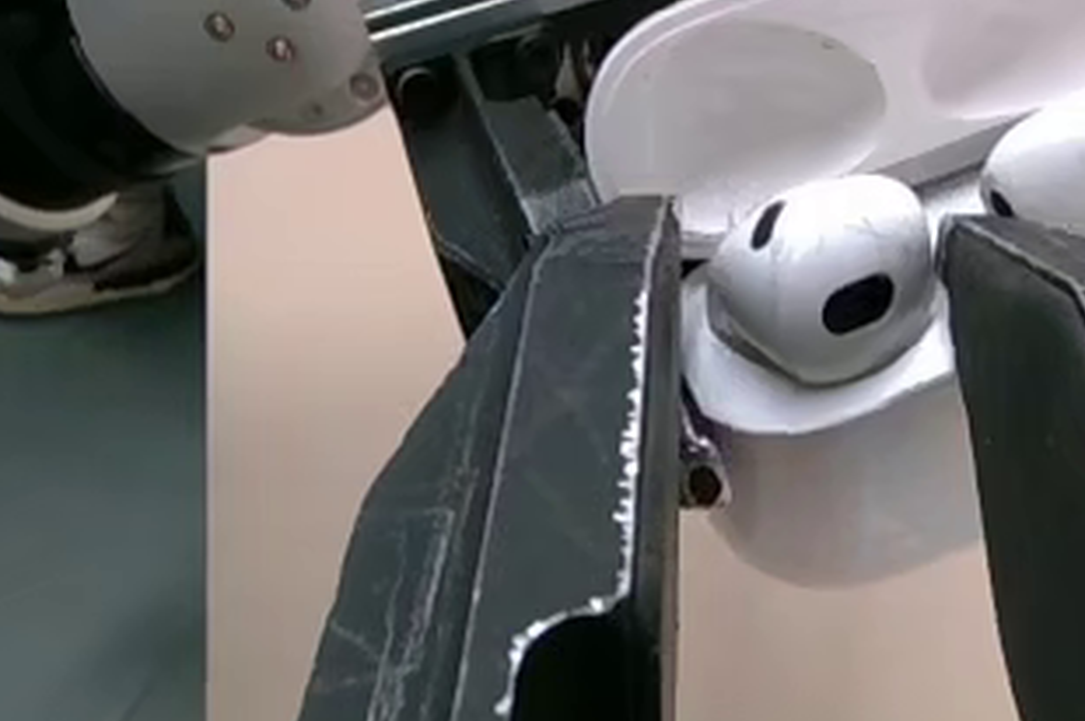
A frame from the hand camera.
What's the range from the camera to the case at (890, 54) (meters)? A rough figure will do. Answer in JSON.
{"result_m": 0.12}
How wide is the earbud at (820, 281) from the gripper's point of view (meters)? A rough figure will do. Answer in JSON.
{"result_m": 0.02}
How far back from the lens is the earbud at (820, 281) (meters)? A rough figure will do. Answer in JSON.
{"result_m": 0.11}
